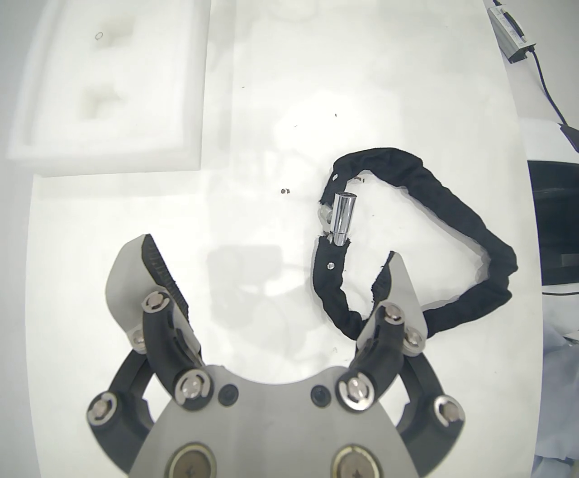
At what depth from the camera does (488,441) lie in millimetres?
204

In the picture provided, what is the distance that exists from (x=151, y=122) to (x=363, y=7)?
0.979 feet

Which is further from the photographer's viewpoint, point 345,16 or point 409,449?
point 345,16

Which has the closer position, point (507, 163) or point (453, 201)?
point (453, 201)

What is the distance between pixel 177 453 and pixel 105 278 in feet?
0.802

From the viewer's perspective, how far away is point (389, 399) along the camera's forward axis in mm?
211

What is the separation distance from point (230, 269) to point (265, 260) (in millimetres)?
37

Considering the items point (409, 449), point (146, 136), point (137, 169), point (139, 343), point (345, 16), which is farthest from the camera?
point (345, 16)

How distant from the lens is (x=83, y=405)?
215 millimetres

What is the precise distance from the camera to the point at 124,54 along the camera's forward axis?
0.713 ft

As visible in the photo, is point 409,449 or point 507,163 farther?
point 507,163

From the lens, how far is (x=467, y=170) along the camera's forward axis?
0.759 feet

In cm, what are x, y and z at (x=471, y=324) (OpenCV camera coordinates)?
(20.5, 8.6, 21.6)

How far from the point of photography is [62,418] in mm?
214

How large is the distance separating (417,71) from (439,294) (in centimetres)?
26.0

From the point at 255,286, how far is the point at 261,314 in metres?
0.029

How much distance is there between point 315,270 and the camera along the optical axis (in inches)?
8.27

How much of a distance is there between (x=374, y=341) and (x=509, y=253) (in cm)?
23.1

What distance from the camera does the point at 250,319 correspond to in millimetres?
222

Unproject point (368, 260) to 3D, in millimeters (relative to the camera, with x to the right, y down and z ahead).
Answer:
(96, 18, 225)

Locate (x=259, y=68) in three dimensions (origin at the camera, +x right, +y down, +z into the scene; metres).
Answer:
(-0.021, -0.205, 0.247)

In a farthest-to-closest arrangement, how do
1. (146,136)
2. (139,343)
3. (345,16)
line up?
1. (345,16)
2. (146,136)
3. (139,343)

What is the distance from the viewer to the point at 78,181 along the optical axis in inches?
9.45
